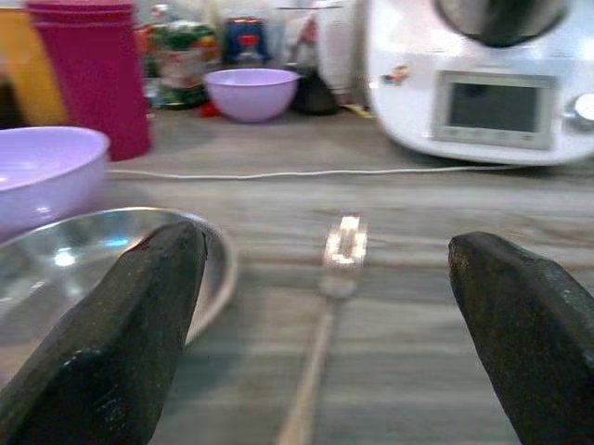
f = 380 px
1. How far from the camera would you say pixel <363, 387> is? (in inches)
7.2 in
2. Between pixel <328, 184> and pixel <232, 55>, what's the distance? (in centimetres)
37.4 cm
